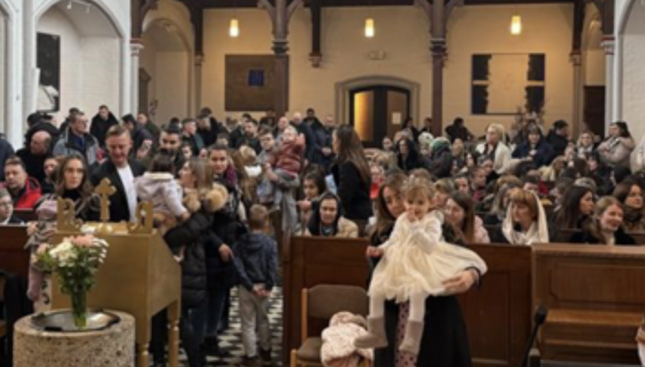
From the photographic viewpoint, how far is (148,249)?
14.2 ft

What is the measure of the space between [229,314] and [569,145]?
22.7 ft

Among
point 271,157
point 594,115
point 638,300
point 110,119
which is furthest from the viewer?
point 594,115

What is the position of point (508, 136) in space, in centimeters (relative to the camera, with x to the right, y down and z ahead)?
(385, -101, 1845)

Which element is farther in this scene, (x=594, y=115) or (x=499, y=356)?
(x=594, y=115)

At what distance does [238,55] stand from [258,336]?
15.1 meters

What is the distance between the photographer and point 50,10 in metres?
15.4

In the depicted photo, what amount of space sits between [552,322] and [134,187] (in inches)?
108

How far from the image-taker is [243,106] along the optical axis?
21.2 metres

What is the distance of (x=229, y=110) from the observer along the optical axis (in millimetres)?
21199

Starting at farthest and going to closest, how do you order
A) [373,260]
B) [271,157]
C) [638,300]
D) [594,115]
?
[594,115] → [271,157] → [638,300] → [373,260]

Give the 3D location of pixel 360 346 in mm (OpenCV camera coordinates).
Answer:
(163, 708, 3917)

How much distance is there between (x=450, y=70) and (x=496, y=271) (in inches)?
604

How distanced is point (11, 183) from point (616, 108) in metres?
10.9

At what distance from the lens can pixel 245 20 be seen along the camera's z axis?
69.1 feet

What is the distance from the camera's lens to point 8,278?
19.4 feet

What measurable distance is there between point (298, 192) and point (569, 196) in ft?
12.6

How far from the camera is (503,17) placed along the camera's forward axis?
2017 cm

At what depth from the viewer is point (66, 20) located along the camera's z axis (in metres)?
16.0

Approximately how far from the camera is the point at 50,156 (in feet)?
29.8

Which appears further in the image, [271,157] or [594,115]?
[594,115]

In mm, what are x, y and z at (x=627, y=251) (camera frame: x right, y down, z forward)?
(1774, 386, 5280)
